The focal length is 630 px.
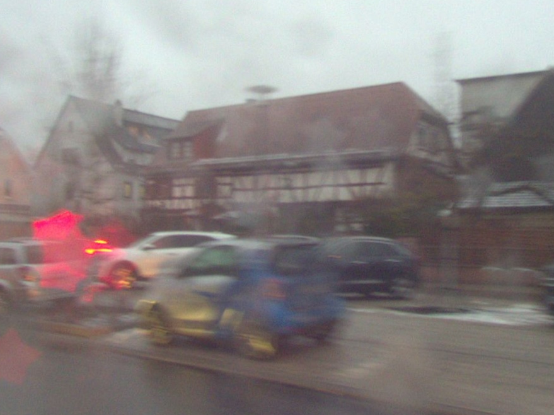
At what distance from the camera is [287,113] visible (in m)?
39.9

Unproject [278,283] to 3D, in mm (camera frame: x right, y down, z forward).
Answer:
(16, 939, 7981)

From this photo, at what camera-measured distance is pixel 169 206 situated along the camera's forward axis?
41380mm

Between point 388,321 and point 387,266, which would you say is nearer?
point 388,321

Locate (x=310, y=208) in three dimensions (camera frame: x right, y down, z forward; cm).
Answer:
(151, 5, 2811)

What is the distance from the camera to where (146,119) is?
473 inches

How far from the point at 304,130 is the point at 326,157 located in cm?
390

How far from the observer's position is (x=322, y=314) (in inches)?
328

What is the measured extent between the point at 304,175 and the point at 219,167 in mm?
5996

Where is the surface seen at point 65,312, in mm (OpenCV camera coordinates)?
(-3610, 1746, 10809)

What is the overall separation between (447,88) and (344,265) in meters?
6.00

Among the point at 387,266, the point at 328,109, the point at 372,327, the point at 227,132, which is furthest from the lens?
the point at 227,132

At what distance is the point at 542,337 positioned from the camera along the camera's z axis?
921 cm

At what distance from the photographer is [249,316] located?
7.98 m

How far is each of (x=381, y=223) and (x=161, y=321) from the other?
18314 millimetres

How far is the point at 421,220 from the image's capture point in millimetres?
23897

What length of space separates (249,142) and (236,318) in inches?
1250

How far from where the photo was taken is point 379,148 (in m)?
32.4

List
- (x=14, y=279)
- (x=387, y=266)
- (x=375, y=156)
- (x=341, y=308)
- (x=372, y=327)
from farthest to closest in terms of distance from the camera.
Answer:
(x=375, y=156) → (x=387, y=266) → (x=14, y=279) → (x=372, y=327) → (x=341, y=308)

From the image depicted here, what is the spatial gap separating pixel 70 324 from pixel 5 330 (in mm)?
1354

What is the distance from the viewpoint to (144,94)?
1180 cm

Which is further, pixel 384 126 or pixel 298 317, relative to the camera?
pixel 384 126

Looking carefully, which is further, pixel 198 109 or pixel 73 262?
pixel 198 109
